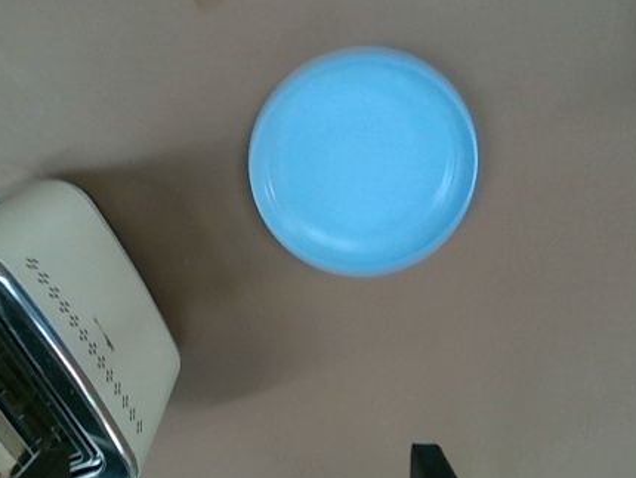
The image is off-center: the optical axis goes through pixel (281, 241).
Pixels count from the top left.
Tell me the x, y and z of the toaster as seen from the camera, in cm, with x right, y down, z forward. (-17.7, 3.7, 39.7)
